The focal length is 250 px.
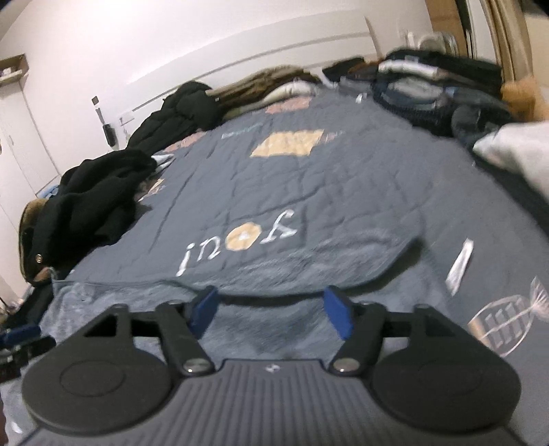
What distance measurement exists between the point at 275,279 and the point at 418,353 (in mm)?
220

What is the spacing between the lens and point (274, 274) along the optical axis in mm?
279

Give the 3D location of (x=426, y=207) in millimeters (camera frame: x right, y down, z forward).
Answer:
(219, -32, 314)

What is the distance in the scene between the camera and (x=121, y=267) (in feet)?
1.46

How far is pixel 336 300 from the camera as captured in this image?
0.11m

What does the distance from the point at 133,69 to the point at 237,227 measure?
1.74 meters

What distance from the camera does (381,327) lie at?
75mm

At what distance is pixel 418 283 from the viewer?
0.20 m

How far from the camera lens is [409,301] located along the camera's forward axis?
193mm

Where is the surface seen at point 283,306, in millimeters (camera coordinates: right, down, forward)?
(11, 72, 232)

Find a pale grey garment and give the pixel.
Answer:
[515, 151]

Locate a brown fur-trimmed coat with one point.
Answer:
(31, 220)

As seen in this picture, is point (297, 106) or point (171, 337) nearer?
point (171, 337)

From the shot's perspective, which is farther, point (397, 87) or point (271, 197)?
point (397, 87)

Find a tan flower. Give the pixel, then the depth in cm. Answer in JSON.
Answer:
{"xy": [240, 240], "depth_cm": 39.4}

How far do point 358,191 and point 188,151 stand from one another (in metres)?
0.80

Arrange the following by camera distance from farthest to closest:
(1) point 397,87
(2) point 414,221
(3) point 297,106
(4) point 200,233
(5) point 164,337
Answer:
(3) point 297,106, (1) point 397,87, (4) point 200,233, (2) point 414,221, (5) point 164,337

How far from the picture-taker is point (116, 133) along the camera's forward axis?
1.64 meters

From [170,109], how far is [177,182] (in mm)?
818

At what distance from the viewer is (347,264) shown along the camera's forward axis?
0.815 feet
